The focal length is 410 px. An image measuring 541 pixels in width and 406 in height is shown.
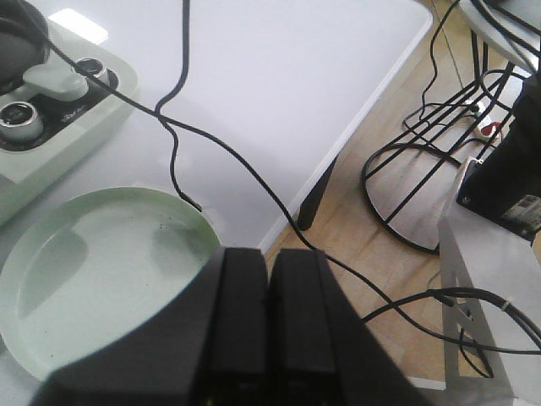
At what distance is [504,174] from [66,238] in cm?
44.8

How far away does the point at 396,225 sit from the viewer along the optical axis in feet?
4.89

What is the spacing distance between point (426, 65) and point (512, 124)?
5.940 feet

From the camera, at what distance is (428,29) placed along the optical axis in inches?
28.51

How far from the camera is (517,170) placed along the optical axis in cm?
43.2

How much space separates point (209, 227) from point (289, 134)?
180mm

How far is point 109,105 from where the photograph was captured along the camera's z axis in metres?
0.42

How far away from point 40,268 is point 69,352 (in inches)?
3.14

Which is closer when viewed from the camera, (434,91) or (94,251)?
(94,251)

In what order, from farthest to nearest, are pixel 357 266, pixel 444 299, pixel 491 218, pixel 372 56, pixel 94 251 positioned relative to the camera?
pixel 357 266 > pixel 372 56 > pixel 444 299 > pixel 491 218 > pixel 94 251

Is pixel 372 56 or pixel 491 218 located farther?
pixel 372 56

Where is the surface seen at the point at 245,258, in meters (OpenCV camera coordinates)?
(-0.007, 0.019, 0.107)

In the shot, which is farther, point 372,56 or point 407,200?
point 407,200

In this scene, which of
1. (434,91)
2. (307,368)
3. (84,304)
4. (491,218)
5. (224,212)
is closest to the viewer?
(307,368)

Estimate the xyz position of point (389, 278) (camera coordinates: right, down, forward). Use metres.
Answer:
(0.387, 0.310, 1.366)

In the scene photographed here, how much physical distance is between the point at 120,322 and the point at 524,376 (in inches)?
16.23

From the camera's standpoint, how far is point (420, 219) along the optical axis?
152.6cm

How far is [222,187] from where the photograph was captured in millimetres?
457

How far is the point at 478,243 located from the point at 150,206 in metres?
0.37

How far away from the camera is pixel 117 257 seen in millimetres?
384

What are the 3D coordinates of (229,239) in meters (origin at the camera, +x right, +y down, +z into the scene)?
(-0.042, 0.056, 0.421)

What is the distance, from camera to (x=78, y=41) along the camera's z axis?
0.47 m

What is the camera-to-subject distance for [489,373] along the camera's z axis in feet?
1.59
